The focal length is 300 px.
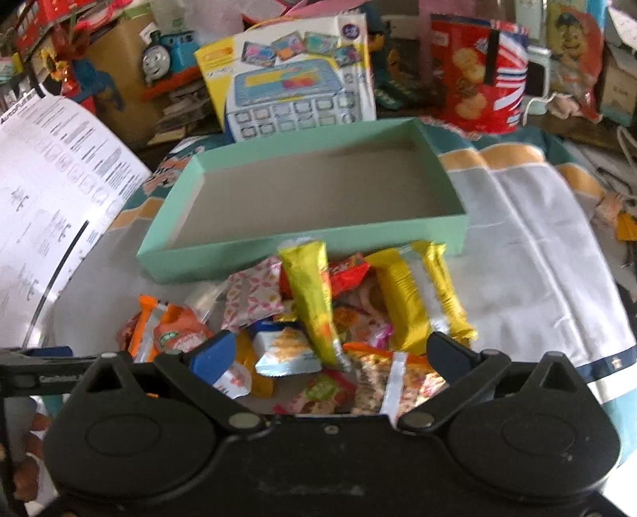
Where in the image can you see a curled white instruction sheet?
[48,171]

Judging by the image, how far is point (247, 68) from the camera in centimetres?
43.3

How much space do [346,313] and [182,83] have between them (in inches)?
27.17

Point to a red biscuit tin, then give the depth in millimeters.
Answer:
[478,80], 385 millimeters

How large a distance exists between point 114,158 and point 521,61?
2.808ft

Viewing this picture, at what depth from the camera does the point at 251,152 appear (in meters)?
0.459

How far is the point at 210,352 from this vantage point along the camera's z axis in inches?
3.88

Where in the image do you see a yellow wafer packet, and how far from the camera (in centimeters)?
[410,298], 23.8 centimeters

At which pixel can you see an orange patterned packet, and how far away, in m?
[394, 378], 0.190 m

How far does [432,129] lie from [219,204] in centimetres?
39.8

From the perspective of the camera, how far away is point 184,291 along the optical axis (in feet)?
1.090

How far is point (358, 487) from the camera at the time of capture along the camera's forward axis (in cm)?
3.9

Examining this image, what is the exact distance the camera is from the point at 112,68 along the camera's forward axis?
0.537m

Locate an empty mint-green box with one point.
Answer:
(305, 192)

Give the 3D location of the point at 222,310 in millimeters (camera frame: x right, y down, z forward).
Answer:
(-107, 48, 277)

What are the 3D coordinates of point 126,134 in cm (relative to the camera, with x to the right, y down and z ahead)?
(-65.3, -40.9, 71.7)

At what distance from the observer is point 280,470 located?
0.042 metres

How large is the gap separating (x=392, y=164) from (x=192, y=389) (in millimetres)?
428

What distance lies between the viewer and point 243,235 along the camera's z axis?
0.377 meters

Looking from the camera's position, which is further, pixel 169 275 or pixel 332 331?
pixel 169 275

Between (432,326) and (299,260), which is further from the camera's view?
(299,260)

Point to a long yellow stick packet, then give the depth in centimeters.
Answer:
(311, 298), 23.6 centimeters
